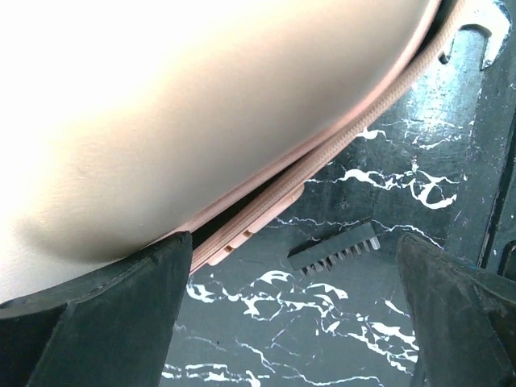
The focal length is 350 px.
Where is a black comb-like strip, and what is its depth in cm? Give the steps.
Position in the image: (335, 248)
Edges: (292, 269), (376, 233)
Apparent size = √((376 - 292)² + (269 - 233)²) = 91 px
True size ≈ 7.6 cm
Distance from the camera = focal length × true size / apparent size = 350 × 7.6 / 91 = 29.2 cm
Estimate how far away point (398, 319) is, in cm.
30.2
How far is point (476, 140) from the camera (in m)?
0.264
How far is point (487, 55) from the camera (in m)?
0.247
